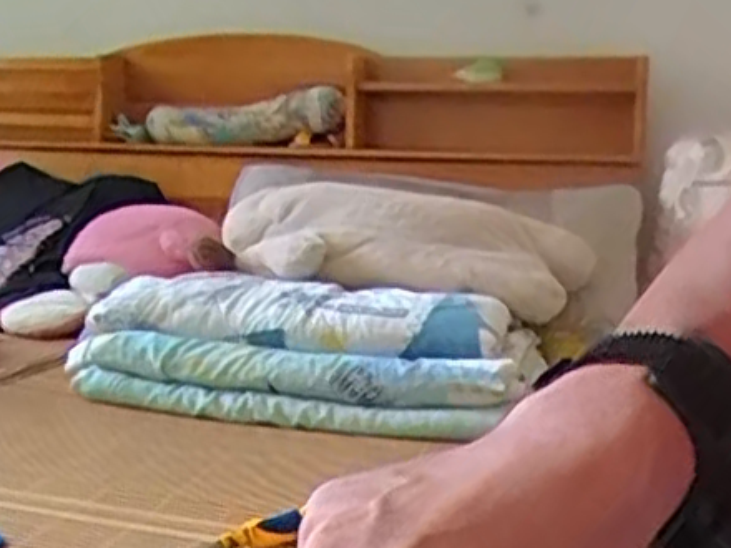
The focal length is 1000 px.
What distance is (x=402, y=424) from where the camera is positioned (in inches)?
39.47

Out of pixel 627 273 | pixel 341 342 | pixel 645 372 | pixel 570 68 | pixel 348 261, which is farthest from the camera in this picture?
pixel 570 68

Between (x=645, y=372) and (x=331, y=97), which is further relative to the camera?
(x=331, y=97)

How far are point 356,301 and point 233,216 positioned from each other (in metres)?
0.35

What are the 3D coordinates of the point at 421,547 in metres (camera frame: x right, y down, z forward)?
(0.015, 0.075, 0.274)

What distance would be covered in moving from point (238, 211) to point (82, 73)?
1.856 feet

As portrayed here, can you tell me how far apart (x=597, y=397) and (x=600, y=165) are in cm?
134.8

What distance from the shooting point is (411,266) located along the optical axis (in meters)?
1.21

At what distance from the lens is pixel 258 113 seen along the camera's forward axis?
175.4cm

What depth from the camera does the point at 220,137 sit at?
1.74m

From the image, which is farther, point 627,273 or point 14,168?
point 14,168

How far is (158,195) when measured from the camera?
168.5 centimetres

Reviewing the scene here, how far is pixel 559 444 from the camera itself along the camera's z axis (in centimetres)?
31.3

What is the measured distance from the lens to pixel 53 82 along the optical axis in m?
1.81

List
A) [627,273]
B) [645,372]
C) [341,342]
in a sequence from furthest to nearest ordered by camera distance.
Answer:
[627,273] > [341,342] > [645,372]

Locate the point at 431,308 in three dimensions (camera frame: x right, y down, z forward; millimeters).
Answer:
(70, 37, 1074)

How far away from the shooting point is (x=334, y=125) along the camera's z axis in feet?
5.60

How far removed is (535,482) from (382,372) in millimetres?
723

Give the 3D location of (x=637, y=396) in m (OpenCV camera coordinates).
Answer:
(0.088, 0.039, 0.326)

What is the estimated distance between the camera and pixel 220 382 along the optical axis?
104.9cm

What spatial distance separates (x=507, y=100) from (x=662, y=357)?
139.4cm

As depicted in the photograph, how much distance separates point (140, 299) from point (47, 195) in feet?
1.98
